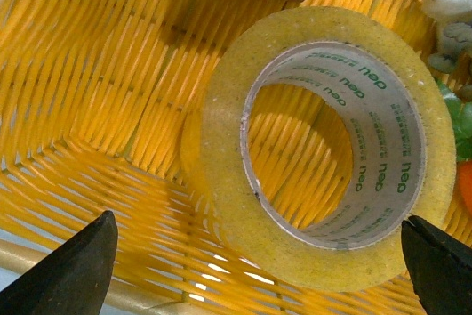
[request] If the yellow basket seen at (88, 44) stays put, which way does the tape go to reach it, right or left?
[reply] left
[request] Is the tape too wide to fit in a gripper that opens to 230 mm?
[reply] no
